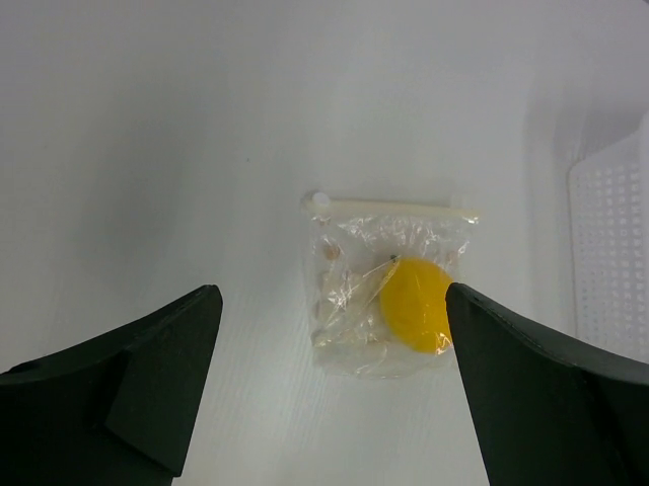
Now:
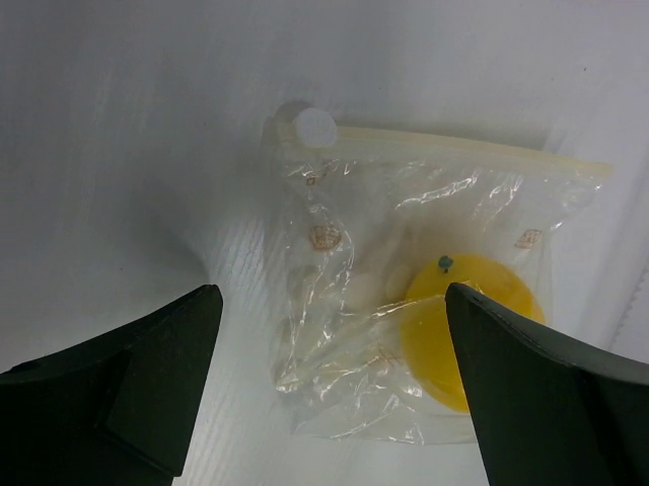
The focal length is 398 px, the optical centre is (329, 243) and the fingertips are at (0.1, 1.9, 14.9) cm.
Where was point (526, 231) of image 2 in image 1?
[448, 253]
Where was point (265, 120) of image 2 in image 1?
[299, 200]
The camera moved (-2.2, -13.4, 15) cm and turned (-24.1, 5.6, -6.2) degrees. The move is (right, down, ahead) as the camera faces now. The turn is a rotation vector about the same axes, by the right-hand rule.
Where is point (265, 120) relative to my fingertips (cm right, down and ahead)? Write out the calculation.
Match in image 1: (299, 200)
Lens distortion: small
Without the rotation = (299, 200) rotated by (24.1, -5.6, 6.2) degrees = (267, 3)
Shift in y = 3 − 120 = -117 px
Pixels from centre = 3 − 243 = -240 px
Depth = (focal length × move down − pixels from centre × move ahead) ÷ shift = (398 × (-13.4) − (-240) × 15) ÷ (-117) = (-5333.2 − (-3600)) ÷ (-117) = -1733.2 ÷ (-117) = 14.8 cm
Right of the camera = (x − centre x) × depth ÷ focal length = (265 − 329) × 14.8 ÷ 398 = -2.4 cm
Down from the camera = (y − centre y) × depth ÷ focal length = (120 − 243) × 14.8 ÷ 398 = -4.6 cm
From the fingertips = (right, down, depth) − fingertips = (-2.4, -4.6, 14.8) − (0.1, 1.9, 14.9) = (-2.5, -6.5, -0.1) cm
If I closed now, would that point be between the fingertips? no
